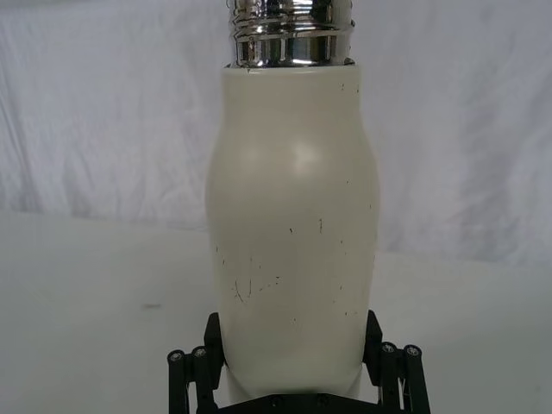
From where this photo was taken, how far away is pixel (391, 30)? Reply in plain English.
Pixel (391, 30) appears at a camera distance of 15.1 inches.
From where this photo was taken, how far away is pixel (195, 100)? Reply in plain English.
Pixel (195, 100) appears at a camera distance of 18.7 inches.
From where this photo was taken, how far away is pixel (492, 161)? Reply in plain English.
Pixel (492, 161) appears at a camera distance of 16.1 inches.
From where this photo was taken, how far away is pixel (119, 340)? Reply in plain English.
Pixel (119, 340) appears at a camera distance of 11.4 inches.
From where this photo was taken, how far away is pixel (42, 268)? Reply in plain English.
Pixel (42, 268) appears at a camera distance of 15.8 inches.
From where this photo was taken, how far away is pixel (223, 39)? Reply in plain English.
Pixel (223, 39) appears at a camera distance of 17.1 inches.
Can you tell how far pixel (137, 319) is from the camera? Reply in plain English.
The distance from the camera to pixel (137, 319) is 12.3 inches.
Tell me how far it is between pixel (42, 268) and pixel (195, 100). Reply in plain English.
Pixel (195, 100) lies at a distance from pixel (42, 268) of about 11.3 inches.
